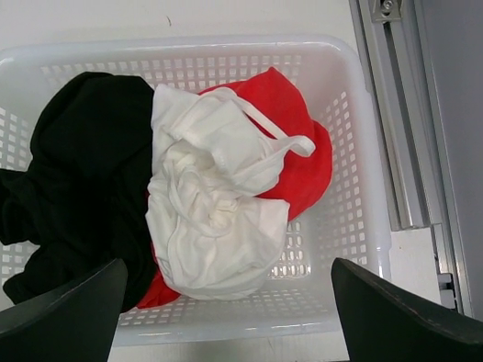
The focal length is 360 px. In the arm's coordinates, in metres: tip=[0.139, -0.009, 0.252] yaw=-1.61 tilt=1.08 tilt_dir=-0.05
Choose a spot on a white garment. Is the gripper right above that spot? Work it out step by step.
White garment: at (218, 236)
Going straight down, the gripper lands at: (224, 282)
Gap right in the image ~ -0.005 m
Gap up in the image ~ 0.035 m
Image right, in the arm's axes = (cos(yaw), sin(yaw)) = (cos(-1.61), sin(-1.61)) = (-0.039, -0.999)
Image up, in the arm's axes = (-sin(yaw), cos(yaw)) = (0.999, -0.039)
Move = gap right * image right + gap up * image up = -0.005 * (-0.039, -0.999) + 0.035 * (0.999, -0.039) = (0.035, 0.004) m
New position = tip + move = (0.139, -0.009) + (0.035, 0.004) = (0.174, -0.005) m
Distance to move = sqrt(0.035**2 + 0.004**2) = 0.035 m
Lined up (within 0.02 m)? 0.035 >= 0.02, so no
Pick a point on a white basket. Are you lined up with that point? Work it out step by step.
White basket: at (346, 224)
Going straight down, the gripper lands at: (224, 282)
Gap right in the image ~ 0.114 m
Gap up in the image ~ 0.055 m
Image right, in the arm's axes = (cos(yaw), sin(yaw)) = (cos(-1.61), sin(-1.61)) = (-0.039, -0.999)
Image up, in the arm's axes = (-sin(yaw), cos(yaw)) = (0.999, -0.039)
Move = gap right * image right + gap up * image up = 0.114 * (-0.039, -0.999) + 0.055 * (0.999, -0.039) = (0.050, -0.116) m
New position = tip + move = (0.139, -0.009) + (0.050, -0.116) = (0.189, -0.125) m
Distance to move = sqrt(0.050**2 + (-0.116)**2) = 0.126 m
Lined up (within 0.02 m)? 0.126 >= 0.02, so no
